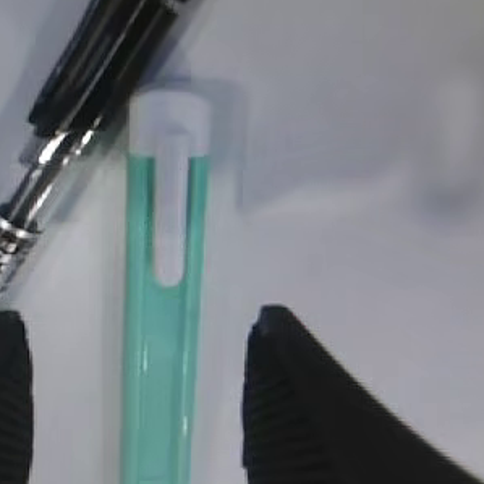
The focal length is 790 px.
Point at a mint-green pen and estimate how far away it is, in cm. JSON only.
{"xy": [169, 118], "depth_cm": 14.2}
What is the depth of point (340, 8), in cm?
14.9
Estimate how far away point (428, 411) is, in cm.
17.7
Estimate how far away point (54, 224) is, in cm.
15.9
